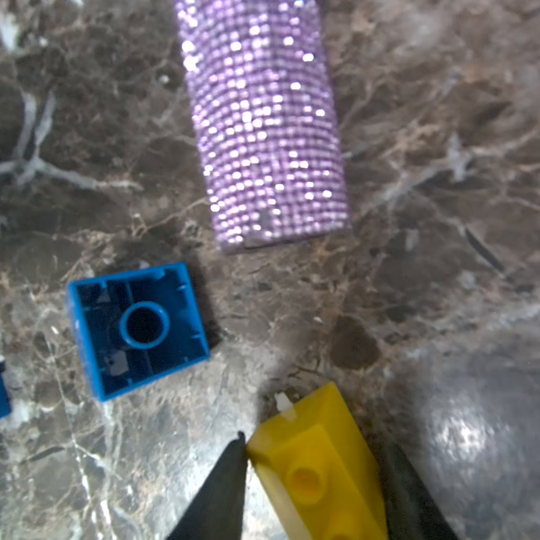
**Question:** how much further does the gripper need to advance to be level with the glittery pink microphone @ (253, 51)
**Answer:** about 16 mm

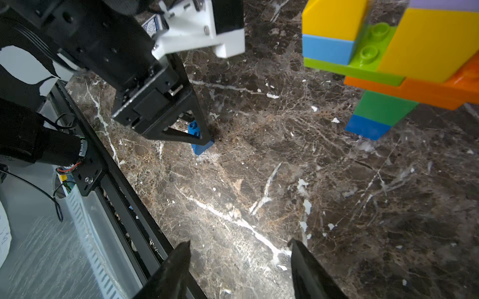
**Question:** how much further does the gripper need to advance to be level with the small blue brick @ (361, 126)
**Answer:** about 102 mm

